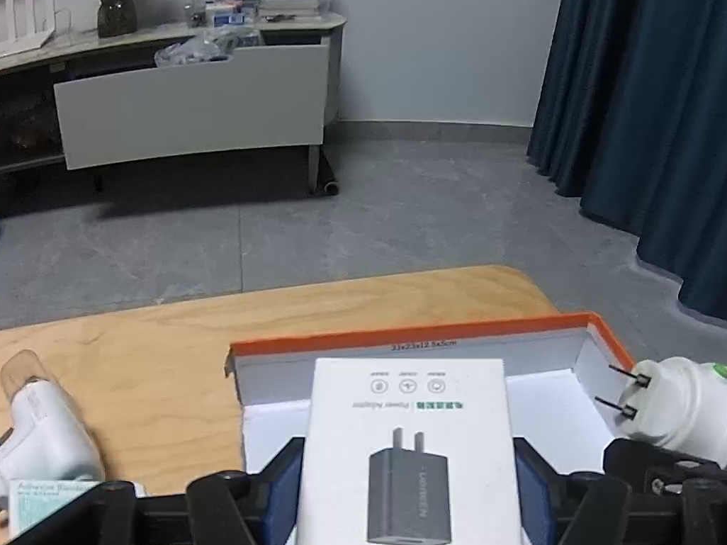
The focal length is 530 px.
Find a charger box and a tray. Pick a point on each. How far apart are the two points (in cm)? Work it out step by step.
Charger box: at (411, 478), depth ≈ 12.5 cm
Tray: at (411, 336), depth ≈ 30.7 cm
Offset in the image plane ≈ 3.2 cm
Depth offset = 30.7 − 12.5 = 18.2 cm
Distance = √(offset in the image plane² + depth offset²) = √(3.2² + 18.2²) = 18.5 cm
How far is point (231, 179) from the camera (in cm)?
136.8
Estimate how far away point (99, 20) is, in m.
0.970
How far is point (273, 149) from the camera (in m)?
1.526
